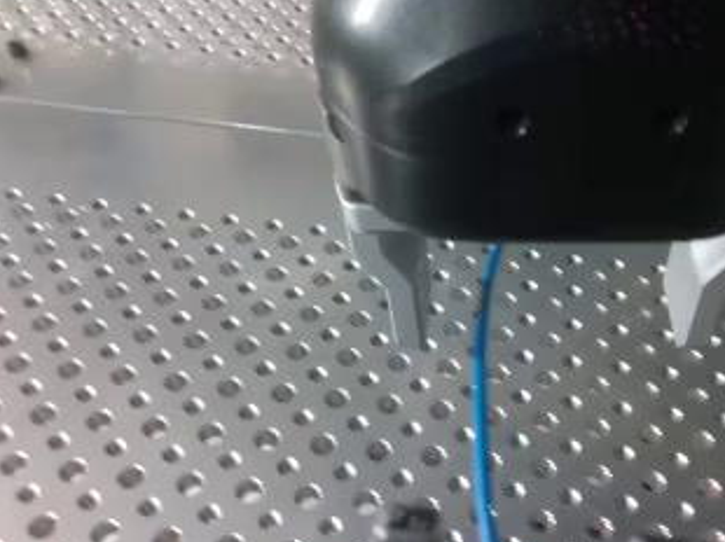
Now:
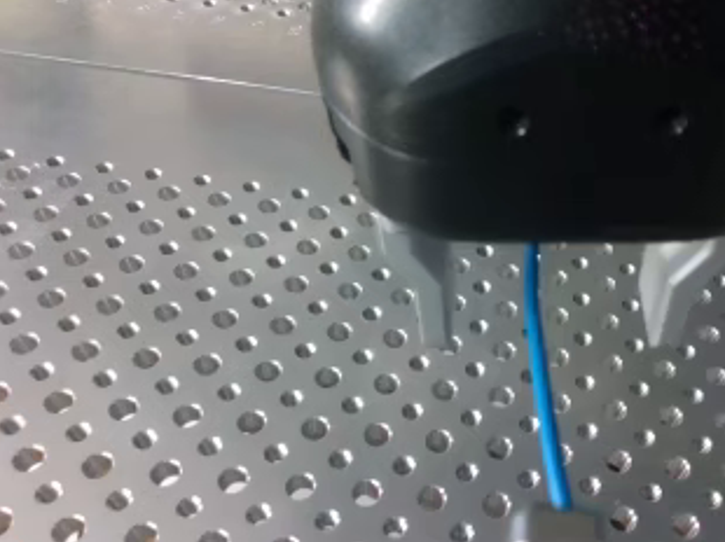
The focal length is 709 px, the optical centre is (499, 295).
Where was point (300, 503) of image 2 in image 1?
[305, 511]
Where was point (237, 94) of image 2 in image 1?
[262, 139]
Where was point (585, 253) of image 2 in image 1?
[579, 281]
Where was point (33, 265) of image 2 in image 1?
[78, 298]
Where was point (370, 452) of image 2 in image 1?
[371, 465]
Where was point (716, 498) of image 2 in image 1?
[692, 512]
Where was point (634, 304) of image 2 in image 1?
[622, 329]
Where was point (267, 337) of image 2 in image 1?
[283, 362]
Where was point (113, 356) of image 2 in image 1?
[146, 379]
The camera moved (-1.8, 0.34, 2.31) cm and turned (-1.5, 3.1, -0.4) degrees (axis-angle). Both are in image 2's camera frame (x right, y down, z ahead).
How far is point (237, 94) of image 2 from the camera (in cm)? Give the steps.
Match in image 1: (262, 139)
Lens distortion: small
With the camera's turn undone = (262, 139) rotated by (1.5, -3.1, 0.4) degrees = (218, 114)
Disparity in y = 114 - 94 = 20 px
Pixels from centre = 114 - 295 = -181 px
Depth = (focal length * move down - pixels from centre * move ahead) / disparity = (709 * 0.34 - (-181) * 2.31) / 20 = (241.06 - (-418.11)) / 20 = 659.17 / 20 = 33.0 cm
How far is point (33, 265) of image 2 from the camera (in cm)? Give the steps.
Match in image 1: (78, 298)
Lens distortion: small
With the camera's turn undone = (78, 298) rotated by (1.5, -3.1, 0.4) degrees = (24, 276)
Disparity in y = 276 - 265 = 11 px
Pixels from centre = 276 - 295 = -19 px
Depth = (focal length * move down - pixels from centre * move ahead) / disparity = (709 * 0.34 - (-19) * 2.31) / 11 = (241.06 - (-43.89)) / 11 = 284.95 / 11 = 25.9 cm
